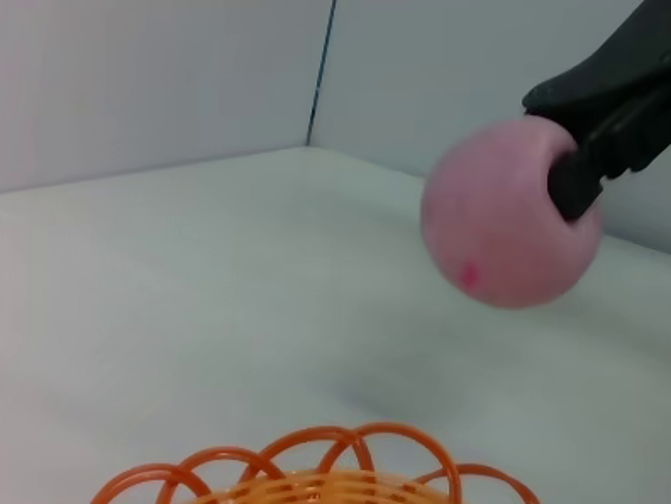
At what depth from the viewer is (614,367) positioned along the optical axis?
52.0 cm

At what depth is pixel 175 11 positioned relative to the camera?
67.4cm

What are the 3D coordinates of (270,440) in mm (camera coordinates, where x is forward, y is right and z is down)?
(384, -24, 70)

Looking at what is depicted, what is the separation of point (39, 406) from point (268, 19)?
45.5 centimetres

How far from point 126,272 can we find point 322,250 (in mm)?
134

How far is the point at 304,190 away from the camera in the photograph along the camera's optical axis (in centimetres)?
74.0

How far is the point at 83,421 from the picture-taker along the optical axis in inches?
14.74

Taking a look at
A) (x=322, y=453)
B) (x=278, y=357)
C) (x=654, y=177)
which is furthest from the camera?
(x=654, y=177)

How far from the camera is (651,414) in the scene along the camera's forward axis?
47.2 centimetres

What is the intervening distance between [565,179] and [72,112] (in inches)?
13.85

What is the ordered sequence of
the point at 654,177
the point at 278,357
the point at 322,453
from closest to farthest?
1. the point at 322,453
2. the point at 278,357
3. the point at 654,177

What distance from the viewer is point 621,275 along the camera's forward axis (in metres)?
0.69

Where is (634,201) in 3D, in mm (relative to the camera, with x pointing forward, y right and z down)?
(789, 231, -40)

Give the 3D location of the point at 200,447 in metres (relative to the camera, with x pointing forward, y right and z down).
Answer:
(0.370, -0.048, 0.070)

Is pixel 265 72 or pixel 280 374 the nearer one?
pixel 280 374

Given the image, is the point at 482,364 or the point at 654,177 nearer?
the point at 482,364

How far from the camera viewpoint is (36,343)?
1.400 ft

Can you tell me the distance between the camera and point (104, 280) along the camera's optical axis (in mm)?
504

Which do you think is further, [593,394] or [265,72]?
[265,72]

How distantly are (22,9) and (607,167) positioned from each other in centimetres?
33.7

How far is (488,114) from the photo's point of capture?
82.2 centimetres

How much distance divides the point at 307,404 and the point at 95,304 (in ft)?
0.39

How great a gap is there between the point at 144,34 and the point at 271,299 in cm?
22.3
